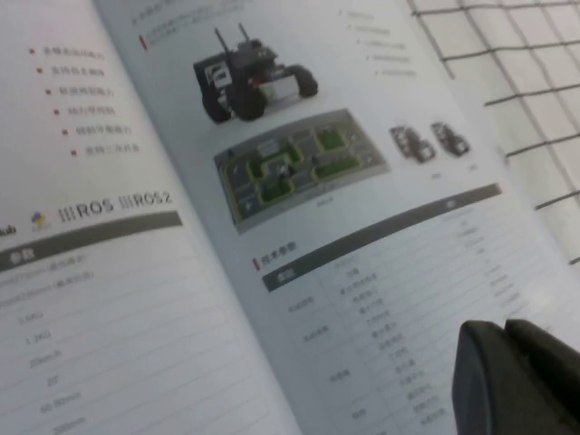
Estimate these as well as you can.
1. Figure out whether the point at column 248, row 314 or the point at column 497, row 372 is nearer the camera.
The point at column 497, row 372.
2. Figure out whether the point at column 495, row 384 or the point at column 528, row 181 is nearer the camera.
The point at column 495, row 384.
3. Figure out whether the point at column 257, row 331 or the point at column 566, row 100 is nearer the camera.
The point at column 257, row 331.
